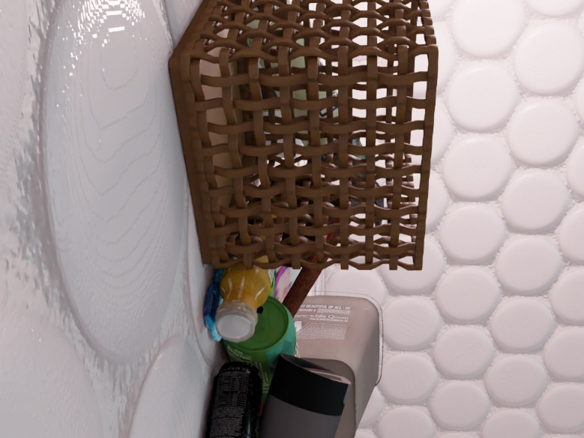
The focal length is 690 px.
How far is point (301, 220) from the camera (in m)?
0.934
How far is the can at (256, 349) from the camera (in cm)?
81.1
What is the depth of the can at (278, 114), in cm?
104.6
